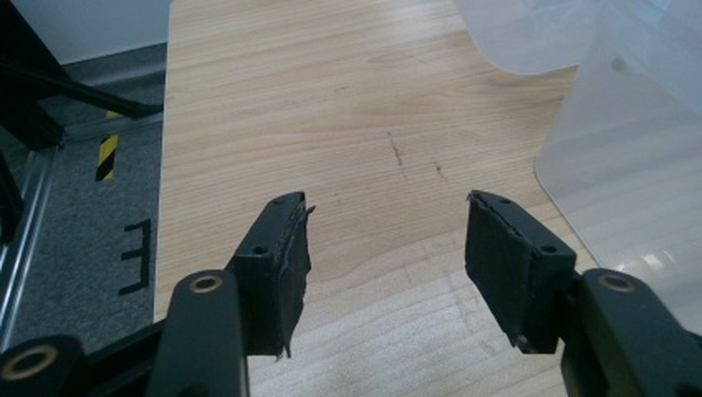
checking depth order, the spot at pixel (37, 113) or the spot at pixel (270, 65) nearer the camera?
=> the spot at pixel (270, 65)
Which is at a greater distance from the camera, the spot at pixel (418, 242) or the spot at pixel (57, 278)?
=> the spot at pixel (57, 278)
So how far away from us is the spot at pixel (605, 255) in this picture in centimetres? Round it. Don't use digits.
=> seventeen centimetres
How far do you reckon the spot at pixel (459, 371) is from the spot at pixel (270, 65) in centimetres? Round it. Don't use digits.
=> twenty-five centimetres
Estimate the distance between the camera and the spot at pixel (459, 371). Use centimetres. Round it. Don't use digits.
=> sixteen centimetres
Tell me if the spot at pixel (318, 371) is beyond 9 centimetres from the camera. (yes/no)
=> yes
